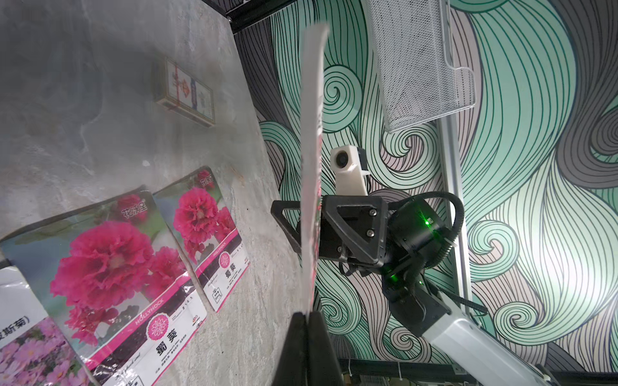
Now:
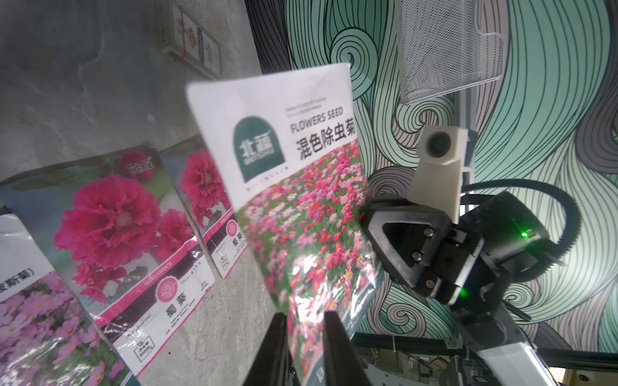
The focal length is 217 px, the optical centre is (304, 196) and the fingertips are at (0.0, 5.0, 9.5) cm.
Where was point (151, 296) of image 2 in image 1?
[142, 335]
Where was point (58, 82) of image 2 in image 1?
[62, 142]
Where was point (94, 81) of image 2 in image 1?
[94, 137]
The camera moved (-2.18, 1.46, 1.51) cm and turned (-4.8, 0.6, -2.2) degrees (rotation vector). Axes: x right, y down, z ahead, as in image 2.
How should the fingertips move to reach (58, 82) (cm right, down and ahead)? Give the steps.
Same point in image 1: (62, 142)
Lens distortion: small, but non-square pixels can throw off triangulation
Depth by eye ≈ 16.6 cm
Right of the camera ≈ -18.9 cm
Down from the camera ≈ -8.3 cm
Offset = (right, down, depth) - fingertips = (-18.9, -8.3, 16.6) - (0.0, 5.0, 9.5) = (-18.9, -13.3, 7.1) cm
Between the fingers? no
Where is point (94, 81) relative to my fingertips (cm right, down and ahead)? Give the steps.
Same point in image 1: (94, 137)
Lens distortion: small, but non-square pixels can throw off triangulation
Depth by eye ≈ 18.8 cm
Right of the camera ≈ -18.3 cm
Down from the camera ≈ -9.4 cm
Offset = (right, down, depth) - fingertips = (-18.3, -9.4, 18.8) - (0.0, 5.0, 9.5) = (-18.3, -14.4, 9.3) cm
Between the fingers? no
